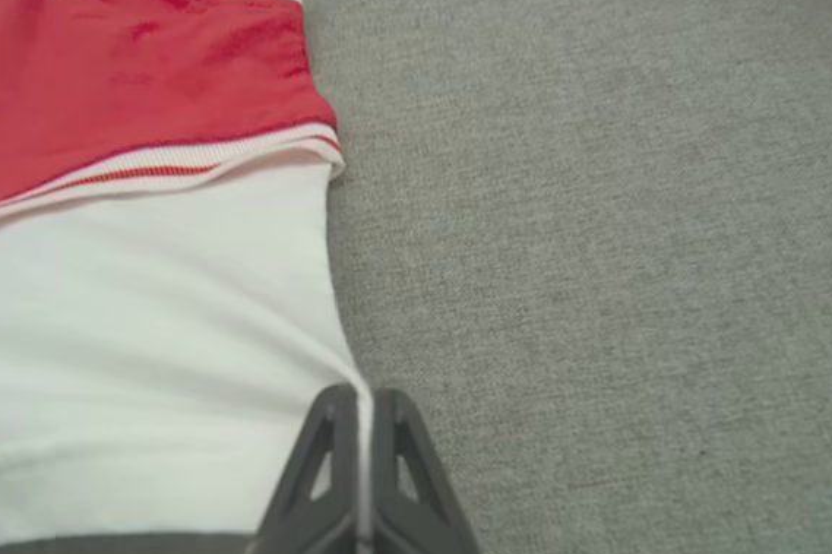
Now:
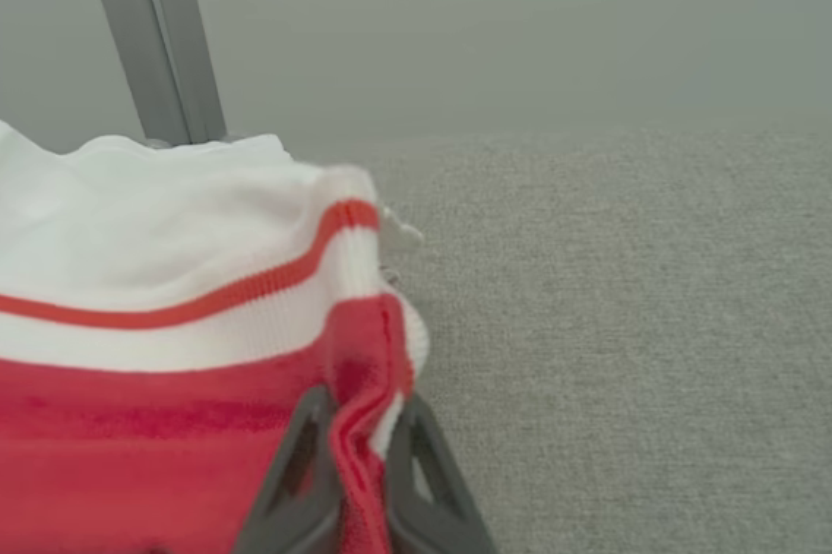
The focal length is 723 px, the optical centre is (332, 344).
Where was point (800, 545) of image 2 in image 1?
out of view
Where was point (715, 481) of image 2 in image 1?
out of view
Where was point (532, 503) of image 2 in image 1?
out of view
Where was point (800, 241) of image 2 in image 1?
out of view
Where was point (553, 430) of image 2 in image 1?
out of view
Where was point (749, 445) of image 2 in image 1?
out of view
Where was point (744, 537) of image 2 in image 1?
out of view
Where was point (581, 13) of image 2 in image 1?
out of view
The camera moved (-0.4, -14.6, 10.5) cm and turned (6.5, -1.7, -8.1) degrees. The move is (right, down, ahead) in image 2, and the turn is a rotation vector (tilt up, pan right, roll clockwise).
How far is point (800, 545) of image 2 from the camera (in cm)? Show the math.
Match in image 1: out of view, so can't triangulate
Estimated depth ≈ 15.6 cm
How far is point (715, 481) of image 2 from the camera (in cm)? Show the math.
Match in image 1: out of view, so can't triangulate
Estimated depth ≈ 17.0 cm
